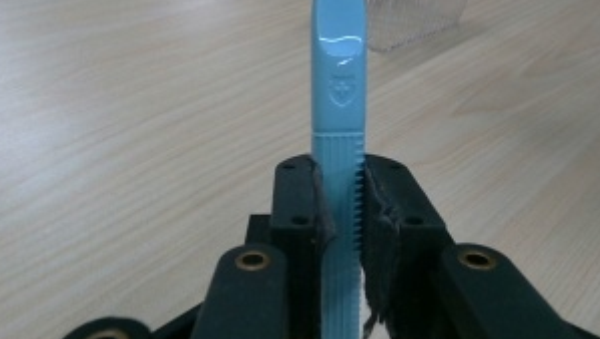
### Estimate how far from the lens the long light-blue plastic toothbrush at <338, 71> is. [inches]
3.3 in

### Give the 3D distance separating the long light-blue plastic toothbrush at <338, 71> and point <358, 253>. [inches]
1.5 in

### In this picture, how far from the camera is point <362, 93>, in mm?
84 mm

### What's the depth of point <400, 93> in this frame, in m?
0.296 m

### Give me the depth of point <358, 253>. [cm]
9.3 cm

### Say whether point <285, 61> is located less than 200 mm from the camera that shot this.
nope

